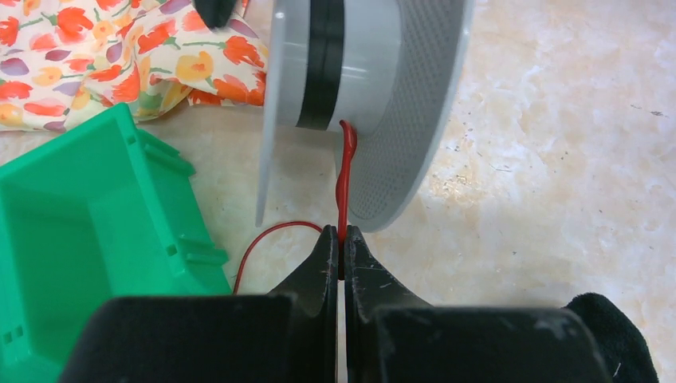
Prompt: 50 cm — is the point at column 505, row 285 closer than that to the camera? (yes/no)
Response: yes

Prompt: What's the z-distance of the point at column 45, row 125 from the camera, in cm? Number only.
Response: 34.0

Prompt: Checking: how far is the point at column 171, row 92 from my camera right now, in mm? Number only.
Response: 299

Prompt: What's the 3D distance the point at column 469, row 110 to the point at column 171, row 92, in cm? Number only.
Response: 25.8

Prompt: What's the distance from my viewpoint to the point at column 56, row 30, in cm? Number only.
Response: 35.5

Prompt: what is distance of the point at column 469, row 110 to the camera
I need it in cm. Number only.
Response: 29.3

